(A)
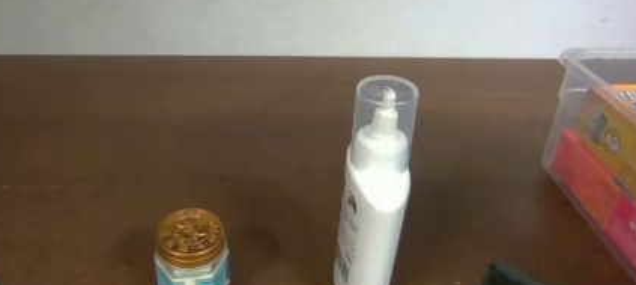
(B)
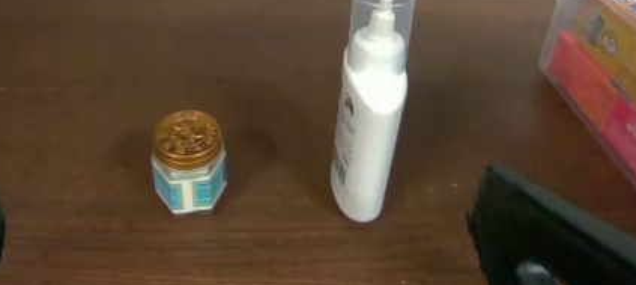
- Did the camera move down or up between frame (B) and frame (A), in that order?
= up
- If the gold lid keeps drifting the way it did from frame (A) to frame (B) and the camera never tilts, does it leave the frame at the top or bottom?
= top
